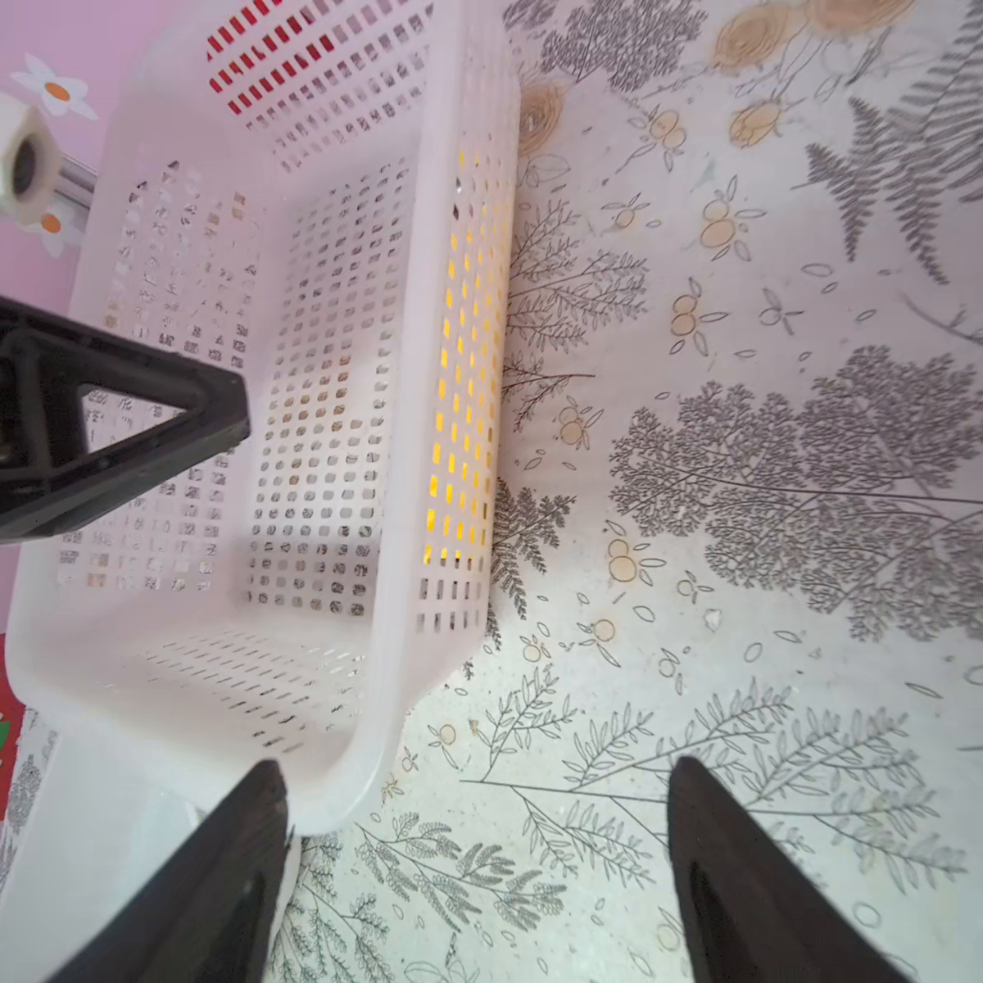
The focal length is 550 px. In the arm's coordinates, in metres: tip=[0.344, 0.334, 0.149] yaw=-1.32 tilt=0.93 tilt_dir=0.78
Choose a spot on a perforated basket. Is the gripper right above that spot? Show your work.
Perforated basket: pixel (242, 622)
Going straight down, the gripper lands at: (675, 721)
Error right in the image ~ -0.246 m
Error up in the image ~ 0.041 m
Image right, in the arm's axes = (cos(yaw), sin(yaw)) = (cos(-1.32), sin(-1.32)) = (0.248, -0.969)
Image up, in the arm's axes = (-sin(yaw), cos(yaw)) = (0.969, 0.248)
Move = error right * image right + error up * image up = -0.246 * (0.248, -0.969) + 0.041 * (0.969, 0.248) = (-0.021, 0.249) m
New position = tip + move = (0.344, 0.334) + (-0.021, 0.249) = (0.323, 0.583) m
Distance to move = sqrt((-0.021)**2 + 0.249**2) = 0.250 m
Lined up (within 0.02 m)? 0.250 >= 0.02, so no
